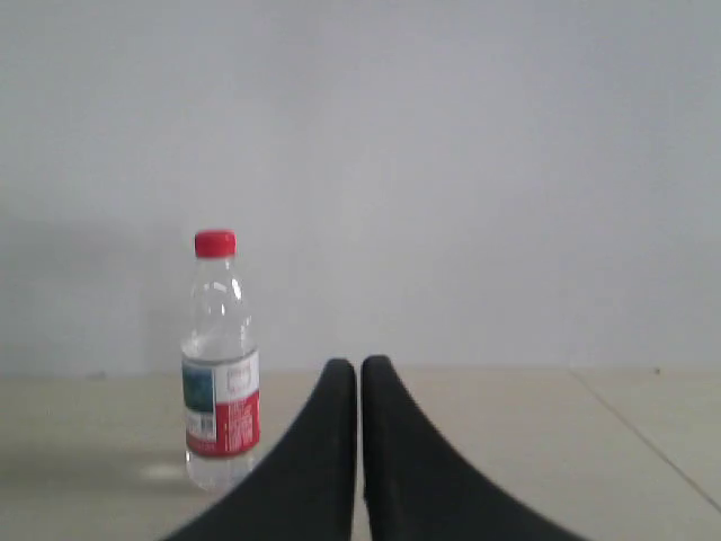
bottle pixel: column 220, row 365
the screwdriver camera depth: not found
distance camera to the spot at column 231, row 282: 17.3 inches
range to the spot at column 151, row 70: 22.0 inches
